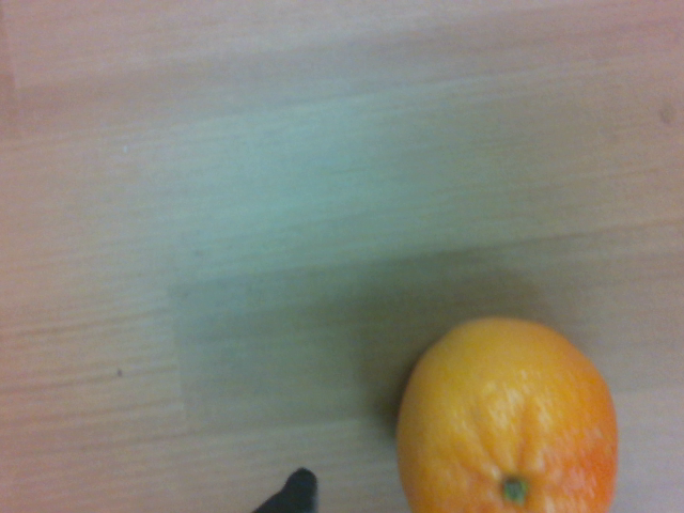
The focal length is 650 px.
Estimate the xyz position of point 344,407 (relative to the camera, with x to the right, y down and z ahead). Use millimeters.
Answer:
(0, 43, 177)

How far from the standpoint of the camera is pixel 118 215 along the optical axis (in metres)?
0.173

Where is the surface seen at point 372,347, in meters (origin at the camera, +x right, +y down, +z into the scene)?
(0.008, 0.026, 0.175)

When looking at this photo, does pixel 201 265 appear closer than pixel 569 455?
No

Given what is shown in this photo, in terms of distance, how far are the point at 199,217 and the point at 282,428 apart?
0.062 meters

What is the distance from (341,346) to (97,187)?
7.7cm

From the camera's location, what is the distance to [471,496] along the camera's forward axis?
136mm

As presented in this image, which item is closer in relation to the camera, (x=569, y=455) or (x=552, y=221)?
(x=569, y=455)

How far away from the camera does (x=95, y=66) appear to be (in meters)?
0.169

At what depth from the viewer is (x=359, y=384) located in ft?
0.579

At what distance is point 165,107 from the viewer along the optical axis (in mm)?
170

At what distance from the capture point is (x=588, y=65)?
166 millimetres

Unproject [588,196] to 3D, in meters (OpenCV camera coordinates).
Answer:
(0.064, -0.014, 0.169)

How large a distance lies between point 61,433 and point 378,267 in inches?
3.89

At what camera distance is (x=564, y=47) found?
16.6 centimetres

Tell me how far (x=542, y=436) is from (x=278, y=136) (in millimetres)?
96

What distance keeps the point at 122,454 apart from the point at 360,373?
0.070 metres

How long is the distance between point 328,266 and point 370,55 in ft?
0.184

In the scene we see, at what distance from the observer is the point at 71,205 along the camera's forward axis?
0.568 feet

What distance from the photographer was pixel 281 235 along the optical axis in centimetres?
17.3
